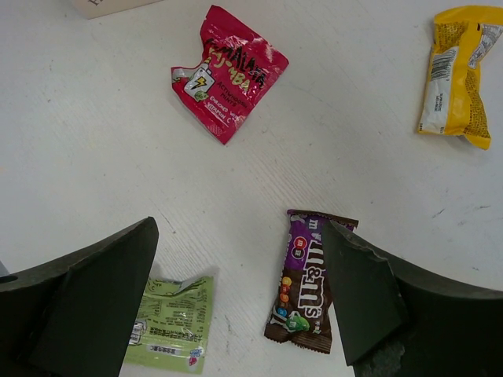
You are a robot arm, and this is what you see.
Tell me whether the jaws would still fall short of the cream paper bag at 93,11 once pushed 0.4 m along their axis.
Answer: no
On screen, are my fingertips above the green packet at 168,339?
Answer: Yes.
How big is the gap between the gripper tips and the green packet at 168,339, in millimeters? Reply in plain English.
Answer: Straight-line range from the fingertips to the green packet at 168,339: 200 mm.
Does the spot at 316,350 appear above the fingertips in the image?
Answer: No.
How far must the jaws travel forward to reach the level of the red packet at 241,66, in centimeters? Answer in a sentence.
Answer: The forward distance from the fingertips along the gripper's axis to the red packet at 241,66 is 20.0 cm.
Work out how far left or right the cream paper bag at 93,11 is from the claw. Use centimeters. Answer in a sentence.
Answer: Laterally, the cream paper bag at 93,11 lies away from the gripper tips by 15.7 cm to the left.
